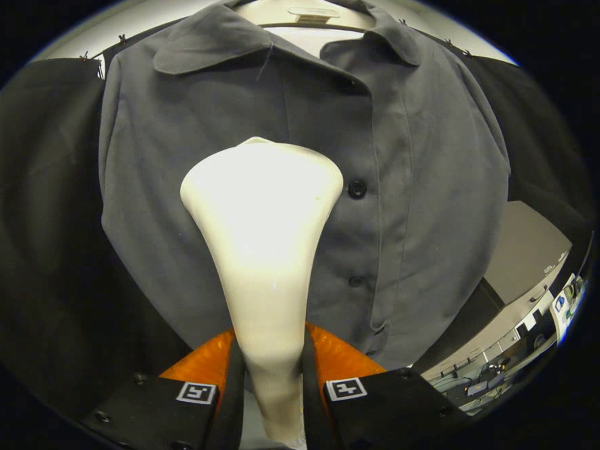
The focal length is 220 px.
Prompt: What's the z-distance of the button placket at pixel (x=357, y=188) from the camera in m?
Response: 0.178 m.

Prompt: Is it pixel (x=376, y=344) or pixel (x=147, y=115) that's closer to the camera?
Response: Pixel (x=147, y=115).

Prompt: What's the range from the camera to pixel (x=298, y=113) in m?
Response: 0.146 m.

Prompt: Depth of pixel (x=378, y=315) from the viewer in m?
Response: 0.242 m.

